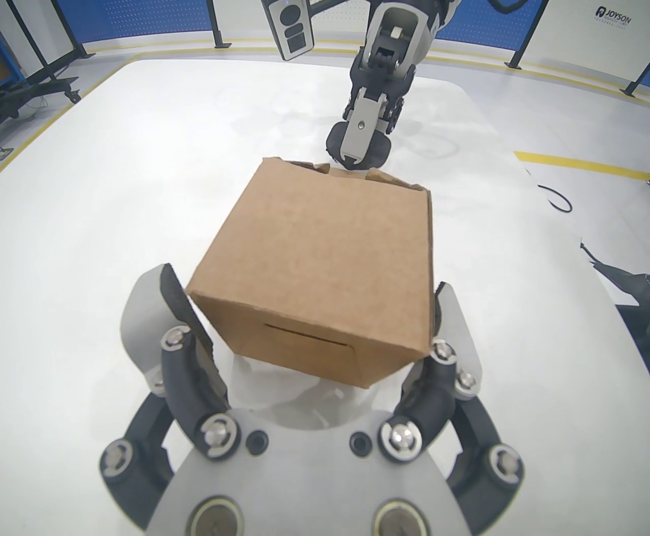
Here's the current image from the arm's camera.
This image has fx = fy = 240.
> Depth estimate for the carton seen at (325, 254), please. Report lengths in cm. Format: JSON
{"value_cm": 9.3}
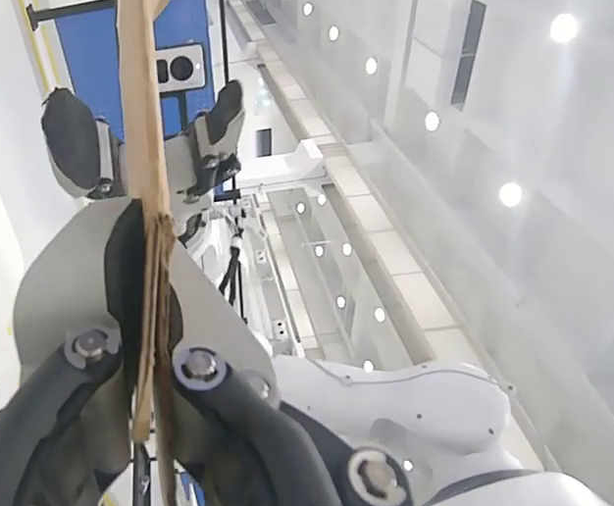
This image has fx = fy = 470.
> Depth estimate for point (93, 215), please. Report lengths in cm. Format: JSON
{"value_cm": 11.0}
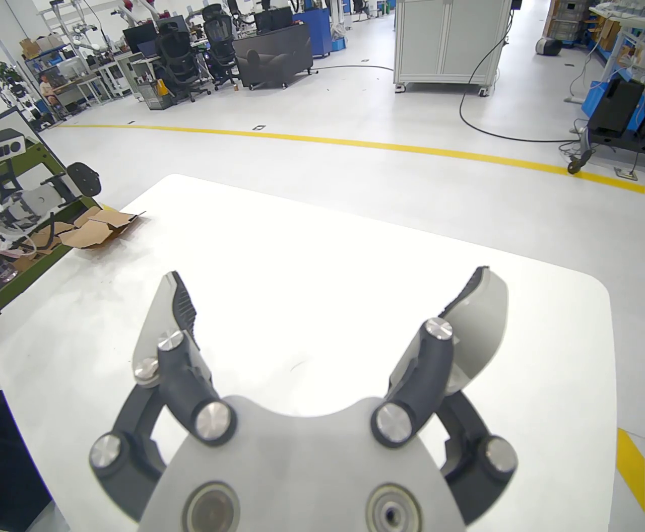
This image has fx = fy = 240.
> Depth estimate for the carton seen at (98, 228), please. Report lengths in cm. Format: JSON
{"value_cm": 56.1}
